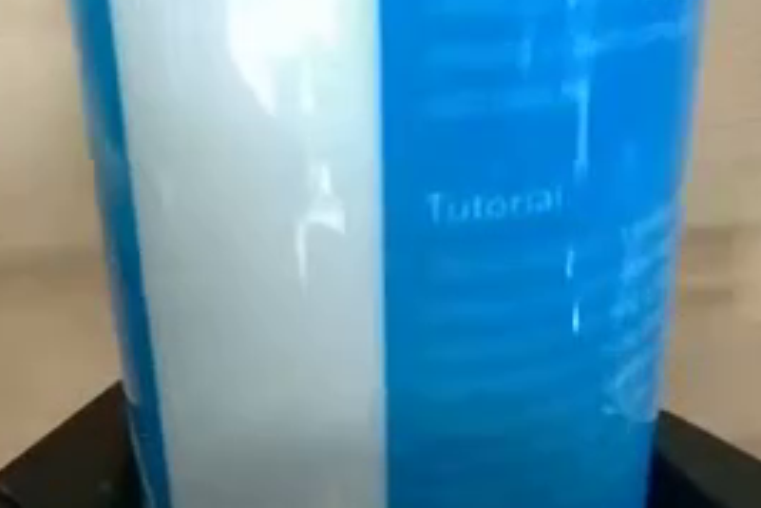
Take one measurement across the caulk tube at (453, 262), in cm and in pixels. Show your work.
Real size ≈ 4.0 cm
Edges: (109, 262), (668, 262)
Size in pixels = 668 - 109 = 559 px
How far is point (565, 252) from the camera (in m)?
0.060
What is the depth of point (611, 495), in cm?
7.0
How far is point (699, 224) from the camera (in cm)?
10.0
